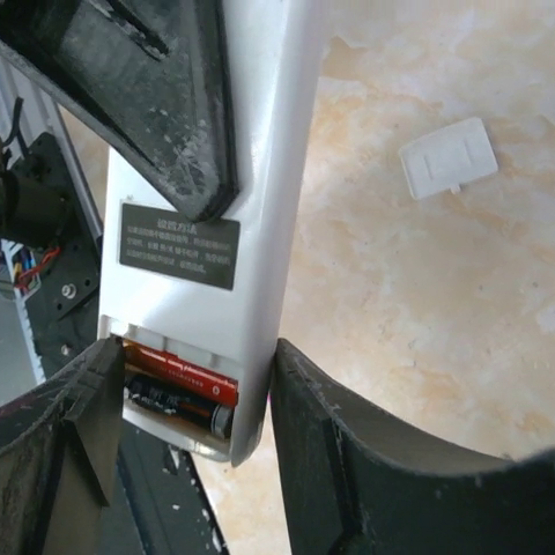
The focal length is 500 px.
**Question:** Measure the gap from the fingertips to the dark battery at <157, 396>.
**Answer:** About 1.8 cm.

**Question:** Can you see if the thin white rectangular battery lid at <446, 158> is left of the fingertips?
**Answer:** no

**Question:** Along the line the hand is pointing, how far ahead of the fingertips does the thin white rectangular battery lid at <446, 158> lie?
**Answer:** That'd be 16.9 cm.

